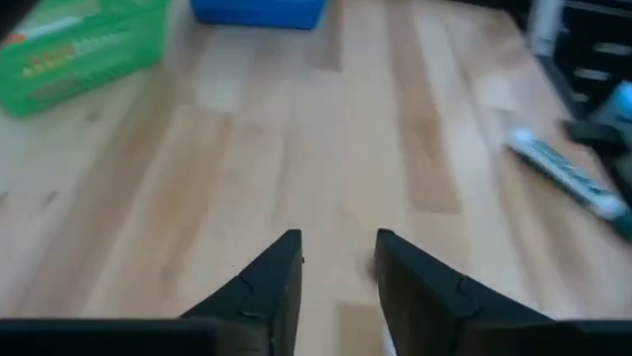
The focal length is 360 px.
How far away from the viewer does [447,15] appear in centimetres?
47.0

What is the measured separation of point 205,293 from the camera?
19.6 cm

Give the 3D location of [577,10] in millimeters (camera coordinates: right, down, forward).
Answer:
(353, -226, 497)

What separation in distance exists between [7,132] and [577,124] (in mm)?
470

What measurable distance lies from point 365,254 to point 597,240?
178 mm

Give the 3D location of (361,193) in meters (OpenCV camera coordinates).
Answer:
(0.032, 0.011, 0.258)

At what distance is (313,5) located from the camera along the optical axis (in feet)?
1.198

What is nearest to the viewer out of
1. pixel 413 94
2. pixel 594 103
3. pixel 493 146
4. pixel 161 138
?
pixel 161 138

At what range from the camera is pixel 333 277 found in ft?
0.703

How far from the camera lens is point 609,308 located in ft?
0.752

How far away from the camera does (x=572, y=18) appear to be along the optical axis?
1.653ft

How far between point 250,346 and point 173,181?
0.698ft

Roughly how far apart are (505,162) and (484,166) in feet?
0.070

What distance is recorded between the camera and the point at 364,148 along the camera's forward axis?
28.8 cm

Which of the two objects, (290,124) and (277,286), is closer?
(277,286)

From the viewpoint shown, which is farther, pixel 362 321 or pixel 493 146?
pixel 493 146

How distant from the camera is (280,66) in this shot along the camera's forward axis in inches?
13.39

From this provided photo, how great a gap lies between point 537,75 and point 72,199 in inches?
17.92

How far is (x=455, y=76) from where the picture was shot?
0.377m

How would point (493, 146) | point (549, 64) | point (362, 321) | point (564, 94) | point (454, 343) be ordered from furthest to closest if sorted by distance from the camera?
1. point (549, 64)
2. point (564, 94)
3. point (493, 146)
4. point (362, 321)
5. point (454, 343)

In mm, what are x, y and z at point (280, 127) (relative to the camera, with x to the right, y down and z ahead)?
(-29, -40, 289)

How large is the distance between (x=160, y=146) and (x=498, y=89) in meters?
0.328

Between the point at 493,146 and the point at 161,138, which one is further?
the point at 493,146
